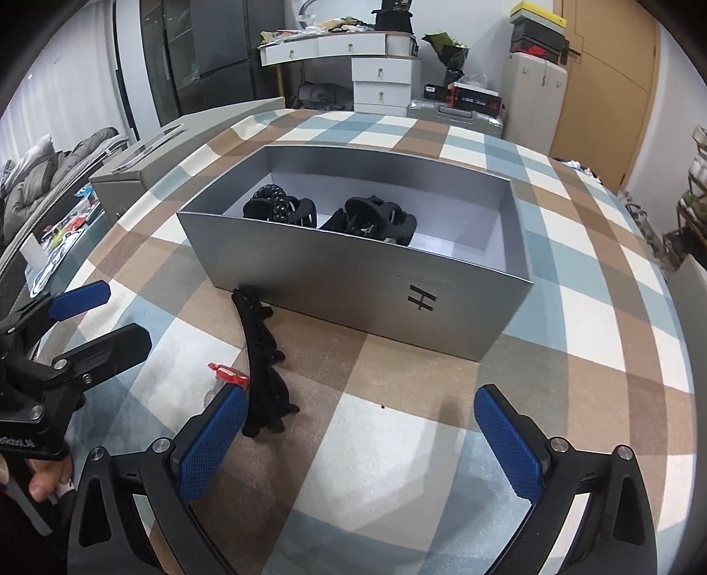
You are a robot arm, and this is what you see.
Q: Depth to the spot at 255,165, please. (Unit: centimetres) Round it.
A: Estimated at 17 centimetres.
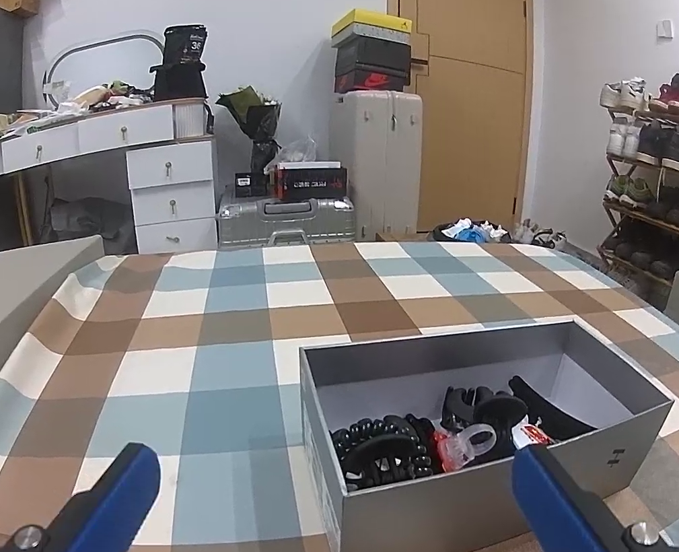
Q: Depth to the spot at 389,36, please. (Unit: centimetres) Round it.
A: Estimated at 153 centimetres.
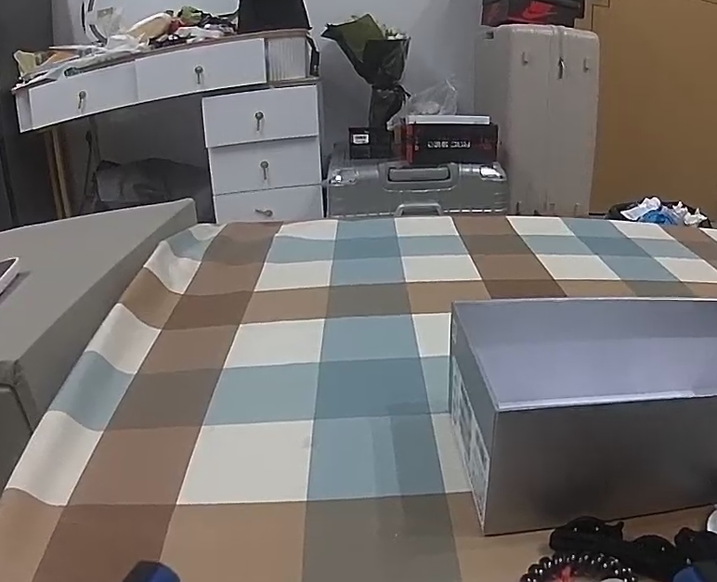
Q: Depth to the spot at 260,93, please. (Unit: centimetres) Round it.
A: Estimated at 159 centimetres.
